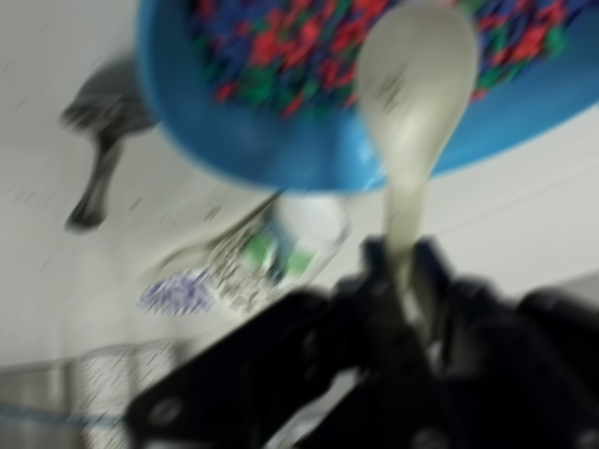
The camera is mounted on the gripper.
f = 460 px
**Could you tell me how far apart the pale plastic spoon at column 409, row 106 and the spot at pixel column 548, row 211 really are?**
around 473 mm

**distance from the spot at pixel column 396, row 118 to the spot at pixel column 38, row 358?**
around 885 mm

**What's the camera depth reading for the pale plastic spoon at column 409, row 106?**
around 133 mm

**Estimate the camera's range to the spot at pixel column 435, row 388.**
around 80 mm

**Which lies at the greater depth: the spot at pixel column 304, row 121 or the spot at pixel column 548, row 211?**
the spot at pixel column 548, row 211

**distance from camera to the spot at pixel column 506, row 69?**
around 185 mm

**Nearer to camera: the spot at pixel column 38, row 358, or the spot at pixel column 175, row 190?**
the spot at pixel column 175, row 190

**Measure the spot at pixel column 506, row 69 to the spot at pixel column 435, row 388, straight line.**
around 153 mm

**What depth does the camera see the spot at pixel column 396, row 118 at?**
around 135 mm

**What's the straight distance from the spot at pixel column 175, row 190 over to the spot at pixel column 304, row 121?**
around 154 mm

